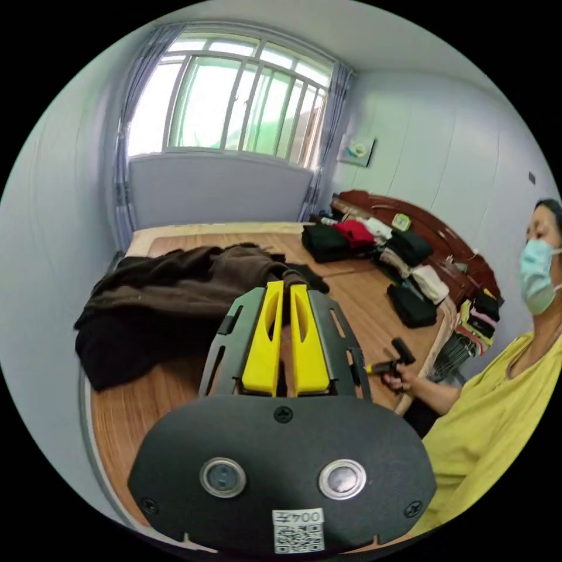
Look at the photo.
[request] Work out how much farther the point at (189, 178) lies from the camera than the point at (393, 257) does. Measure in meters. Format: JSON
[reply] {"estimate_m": 0.30}
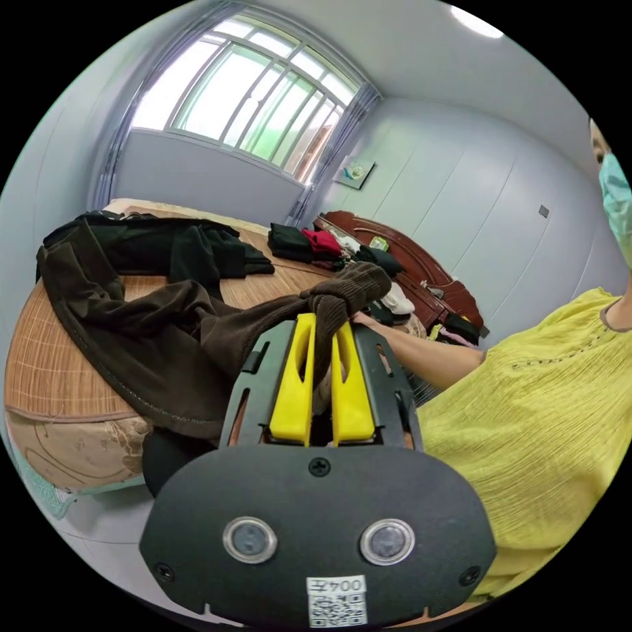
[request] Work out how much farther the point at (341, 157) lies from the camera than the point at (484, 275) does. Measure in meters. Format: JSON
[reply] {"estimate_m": 1.02}
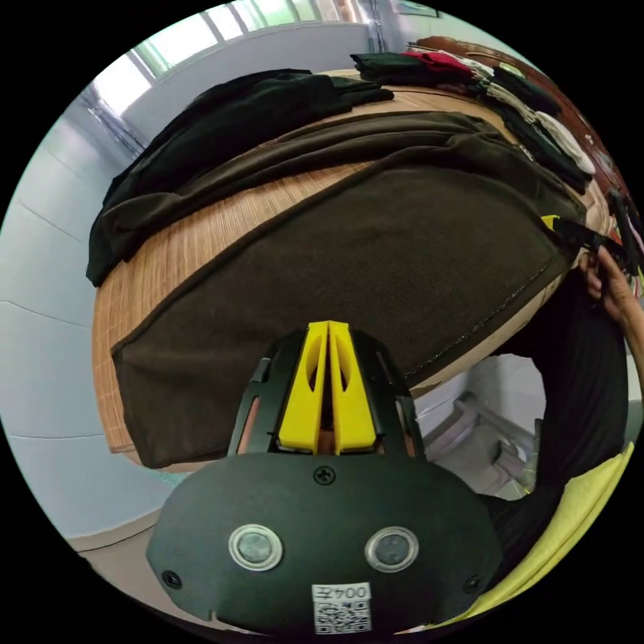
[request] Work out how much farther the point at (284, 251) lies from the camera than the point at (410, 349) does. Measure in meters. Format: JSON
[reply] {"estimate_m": 0.05}
